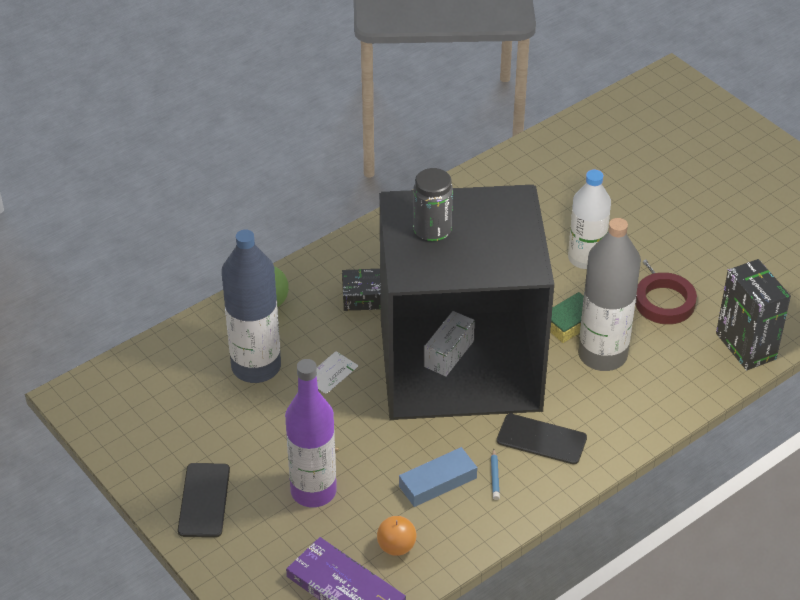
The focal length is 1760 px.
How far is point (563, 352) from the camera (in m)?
3.104
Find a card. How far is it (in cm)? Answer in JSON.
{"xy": [333, 371], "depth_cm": 307.2}
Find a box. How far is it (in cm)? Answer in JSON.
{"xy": [449, 343], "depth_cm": 303.4}
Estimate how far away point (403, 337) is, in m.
3.120
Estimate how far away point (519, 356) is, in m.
3.088
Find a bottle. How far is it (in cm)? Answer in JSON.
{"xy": [310, 441], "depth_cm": 274.5}
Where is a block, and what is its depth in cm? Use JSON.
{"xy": [437, 476], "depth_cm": 287.1}
